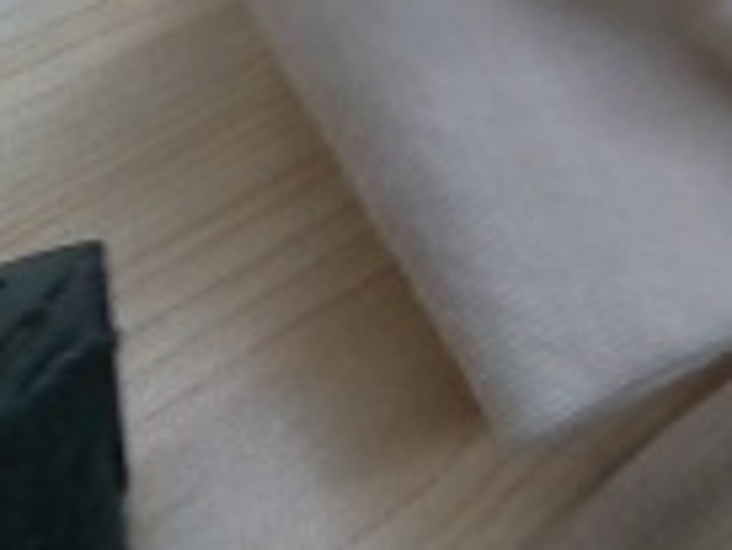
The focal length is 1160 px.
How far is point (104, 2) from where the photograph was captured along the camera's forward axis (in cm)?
14.6

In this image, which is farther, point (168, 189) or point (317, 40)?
point (168, 189)

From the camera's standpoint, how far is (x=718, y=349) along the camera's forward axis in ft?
0.355

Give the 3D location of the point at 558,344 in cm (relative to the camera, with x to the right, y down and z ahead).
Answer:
(1.8, 0.6, 10.7)

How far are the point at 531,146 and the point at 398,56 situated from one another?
0.58 inches

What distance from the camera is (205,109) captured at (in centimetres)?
13.9

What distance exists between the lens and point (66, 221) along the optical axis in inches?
5.08

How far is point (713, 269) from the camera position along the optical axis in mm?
107

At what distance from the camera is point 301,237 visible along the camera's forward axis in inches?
5.13

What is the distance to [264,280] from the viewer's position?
127 millimetres

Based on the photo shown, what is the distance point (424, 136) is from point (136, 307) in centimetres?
3.7

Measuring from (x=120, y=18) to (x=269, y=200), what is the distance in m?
0.032

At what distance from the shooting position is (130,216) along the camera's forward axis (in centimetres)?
13.0

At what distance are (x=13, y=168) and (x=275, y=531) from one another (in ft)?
0.168

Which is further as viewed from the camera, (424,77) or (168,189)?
(168,189)

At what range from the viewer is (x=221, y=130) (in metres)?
0.137

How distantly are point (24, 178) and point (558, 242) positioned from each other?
0.061 meters

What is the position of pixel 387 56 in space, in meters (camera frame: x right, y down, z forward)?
(0.002, -0.020, 0.107)

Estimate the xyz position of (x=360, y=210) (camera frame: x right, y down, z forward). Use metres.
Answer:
(0.000, -0.007, 0.133)

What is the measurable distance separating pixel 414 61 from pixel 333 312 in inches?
1.23
